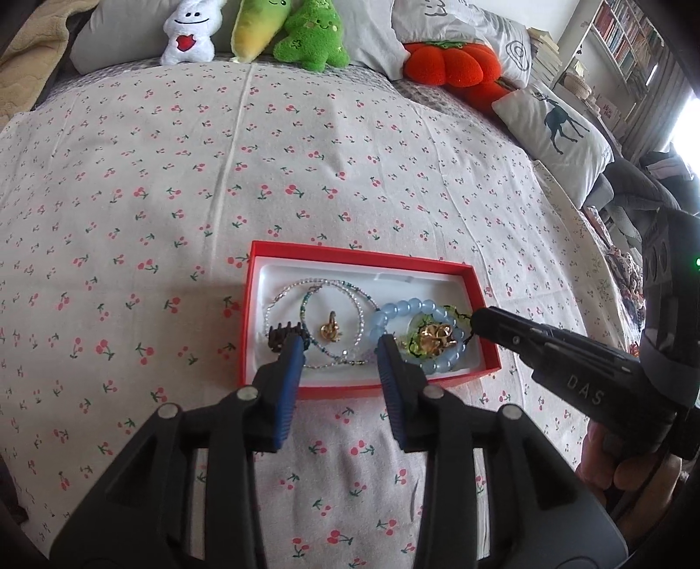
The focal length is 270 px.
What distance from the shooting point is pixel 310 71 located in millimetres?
437

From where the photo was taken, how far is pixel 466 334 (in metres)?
0.190

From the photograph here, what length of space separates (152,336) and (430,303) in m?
0.204

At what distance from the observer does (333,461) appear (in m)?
0.157

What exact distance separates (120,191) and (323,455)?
11.75 inches

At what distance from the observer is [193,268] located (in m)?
0.191

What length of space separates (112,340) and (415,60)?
0.858 m

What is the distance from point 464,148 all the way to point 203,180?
0.431m

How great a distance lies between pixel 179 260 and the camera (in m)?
0.189

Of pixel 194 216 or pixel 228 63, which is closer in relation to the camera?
pixel 194 216

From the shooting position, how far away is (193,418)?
6.8cm

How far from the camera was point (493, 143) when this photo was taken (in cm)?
43.2

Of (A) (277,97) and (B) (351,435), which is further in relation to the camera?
(A) (277,97)

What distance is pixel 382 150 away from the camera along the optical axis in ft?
1.121

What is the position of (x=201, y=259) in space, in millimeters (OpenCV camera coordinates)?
(-111, -13, 197)

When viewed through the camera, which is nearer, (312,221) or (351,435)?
(351,435)

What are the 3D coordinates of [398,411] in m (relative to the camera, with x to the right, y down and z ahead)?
(0.019, 0.043, 0.076)

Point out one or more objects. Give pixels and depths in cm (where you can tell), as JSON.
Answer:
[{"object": "orange pumpkin cushion", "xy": [445, 65], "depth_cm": 53.1}, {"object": "blue bead bracelet", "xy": [407, 306]}, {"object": "deer-print pillow", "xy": [555, 127]}, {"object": "green bracelet", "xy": [414, 345]}, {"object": "red box", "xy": [362, 255], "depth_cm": 18.7}, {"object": "small gold ring", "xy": [330, 330]}]
